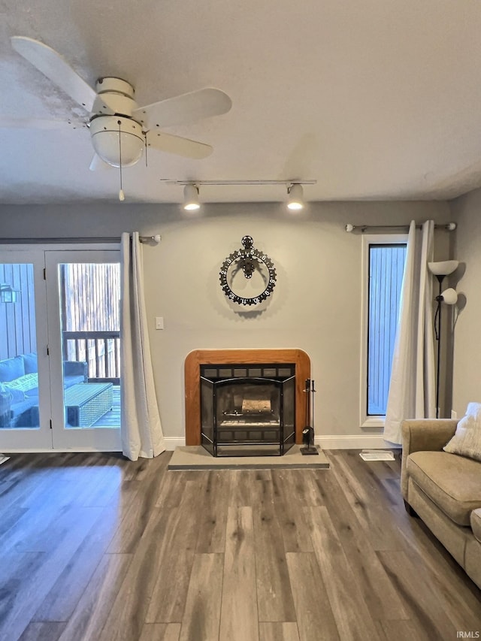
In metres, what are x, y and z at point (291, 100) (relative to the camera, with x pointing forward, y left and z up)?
(1.65, -0.24, 1.06)

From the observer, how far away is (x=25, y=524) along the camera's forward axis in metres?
2.36

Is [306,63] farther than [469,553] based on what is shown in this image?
No

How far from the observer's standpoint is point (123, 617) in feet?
5.39

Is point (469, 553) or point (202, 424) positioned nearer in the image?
point (469, 553)

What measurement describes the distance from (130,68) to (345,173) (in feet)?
5.70

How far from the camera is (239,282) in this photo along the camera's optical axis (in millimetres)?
3414

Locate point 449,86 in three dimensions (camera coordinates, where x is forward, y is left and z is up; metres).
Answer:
(1.57, -0.95, 1.07)

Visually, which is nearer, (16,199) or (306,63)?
(306,63)

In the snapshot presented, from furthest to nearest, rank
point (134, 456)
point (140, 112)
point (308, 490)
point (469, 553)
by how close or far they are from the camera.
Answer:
point (134, 456)
point (308, 490)
point (469, 553)
point (140, 112)

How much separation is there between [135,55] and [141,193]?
1786 mm

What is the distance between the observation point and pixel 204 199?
3252mm

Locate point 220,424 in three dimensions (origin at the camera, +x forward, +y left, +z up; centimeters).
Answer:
(335, 19, -101)

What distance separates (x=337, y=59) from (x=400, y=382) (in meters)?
2.77

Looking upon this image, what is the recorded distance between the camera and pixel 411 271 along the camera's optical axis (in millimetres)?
3293

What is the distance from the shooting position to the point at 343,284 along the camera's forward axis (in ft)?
11.3

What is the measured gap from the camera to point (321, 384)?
3488mm

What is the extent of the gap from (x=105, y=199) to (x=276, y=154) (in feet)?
5.93

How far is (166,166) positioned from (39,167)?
0.90 metres

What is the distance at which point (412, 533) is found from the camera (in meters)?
2.21

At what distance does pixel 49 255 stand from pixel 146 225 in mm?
1000

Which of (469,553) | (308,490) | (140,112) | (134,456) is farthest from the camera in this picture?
(134,456)

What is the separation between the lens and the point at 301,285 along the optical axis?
344cm
